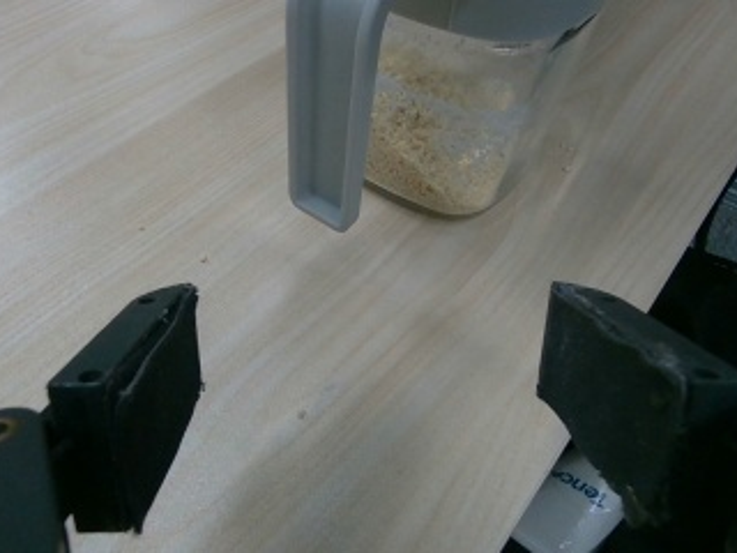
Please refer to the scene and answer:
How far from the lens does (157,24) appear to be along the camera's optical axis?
0.805ft

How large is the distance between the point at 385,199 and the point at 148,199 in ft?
0.288

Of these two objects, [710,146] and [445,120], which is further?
[710,146]

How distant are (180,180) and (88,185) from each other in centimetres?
3.5

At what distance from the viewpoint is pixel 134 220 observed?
172 millimetres

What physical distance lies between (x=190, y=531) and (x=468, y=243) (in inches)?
4.84

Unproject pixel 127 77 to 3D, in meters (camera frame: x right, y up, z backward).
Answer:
(-0.110, 0.092, -0.219)

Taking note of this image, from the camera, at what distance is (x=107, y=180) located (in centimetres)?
18.2

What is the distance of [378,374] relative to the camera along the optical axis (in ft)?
0.482

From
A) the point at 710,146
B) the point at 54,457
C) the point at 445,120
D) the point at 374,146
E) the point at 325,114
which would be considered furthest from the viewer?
the point at 710,146

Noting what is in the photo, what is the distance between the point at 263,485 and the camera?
12.6 centimetres

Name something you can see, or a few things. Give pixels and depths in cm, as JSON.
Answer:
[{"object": "jar", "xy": [454, 127], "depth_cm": 14.9}]

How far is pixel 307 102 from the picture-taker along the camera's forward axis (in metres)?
0.124

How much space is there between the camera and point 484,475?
0.133 meters

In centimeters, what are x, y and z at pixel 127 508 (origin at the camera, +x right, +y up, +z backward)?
(-3.2, -3.1, -6.4)

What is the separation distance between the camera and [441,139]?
0.505ft

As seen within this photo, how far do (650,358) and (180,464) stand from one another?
11.1 cm

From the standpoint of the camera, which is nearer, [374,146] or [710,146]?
[374,146]
